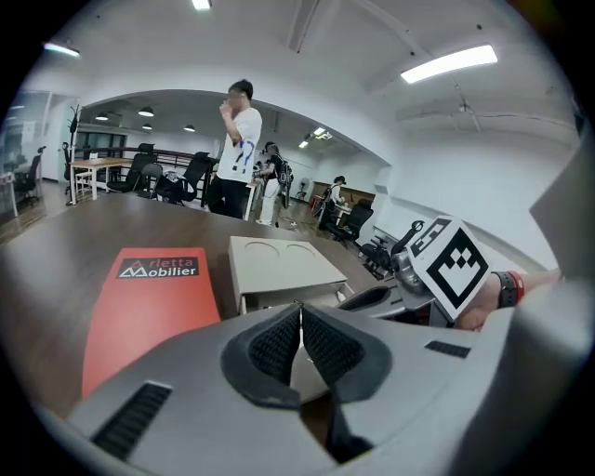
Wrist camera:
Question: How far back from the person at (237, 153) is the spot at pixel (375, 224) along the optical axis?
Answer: Depth difference is 175 cm.

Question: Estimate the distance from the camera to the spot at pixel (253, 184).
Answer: About 209 cm.

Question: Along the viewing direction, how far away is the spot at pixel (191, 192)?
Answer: About 166 cm from the camera.

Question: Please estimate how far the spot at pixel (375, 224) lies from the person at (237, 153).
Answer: Straight line: 284 cm.

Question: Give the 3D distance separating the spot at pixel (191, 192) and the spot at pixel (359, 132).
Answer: Approximately 290 cm.

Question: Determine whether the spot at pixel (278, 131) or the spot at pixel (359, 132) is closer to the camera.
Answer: the spot at pixel (359, 132)

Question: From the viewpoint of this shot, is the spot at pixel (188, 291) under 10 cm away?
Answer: no

